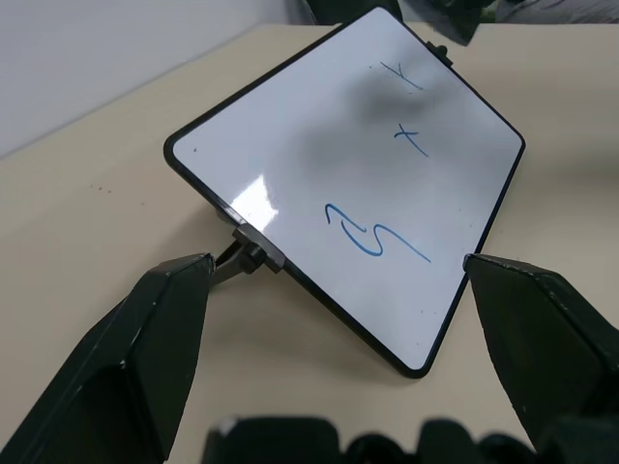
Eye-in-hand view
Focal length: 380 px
[request] So which is further, the spot at column 368, row 418 or the forked stroke at column 400, row 74?
[reply] The forked stroke at column 400, row 74.
[request] Depth estimate for the spot at column 357, row 374, please. I need it in millimetres.
[reply] 229 mm.
[request] distance from camera to the spot at column 309, row 199 in millimetres?
[reply] 234 mm.
[request] Which is further off, the spot at column 361, row 55 or the spot at column 274, row 116?
[reply] The spot at column 361, row 55.
[request] How far from the camera would you say the spot at column 355, row 129 is in millimetres?
[reply] 278 mm.
[request] What distance separates the spot at column 393, row 102 from the camera in millimetres?
[reply] 308 mm.
